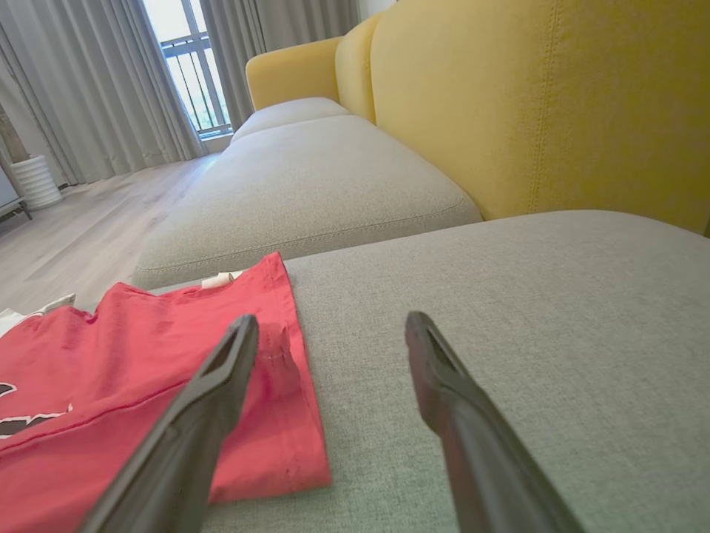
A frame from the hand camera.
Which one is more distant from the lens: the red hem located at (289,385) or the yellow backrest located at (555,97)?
The yellow backrest is the more distant one.
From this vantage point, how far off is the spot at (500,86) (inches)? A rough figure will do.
Looks like 20in.
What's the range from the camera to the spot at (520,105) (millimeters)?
Close to 485mm.
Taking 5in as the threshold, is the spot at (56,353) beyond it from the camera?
yes
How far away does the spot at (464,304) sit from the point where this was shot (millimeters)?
The depth is 256mm.
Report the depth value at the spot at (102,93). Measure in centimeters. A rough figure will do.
About 305cm.
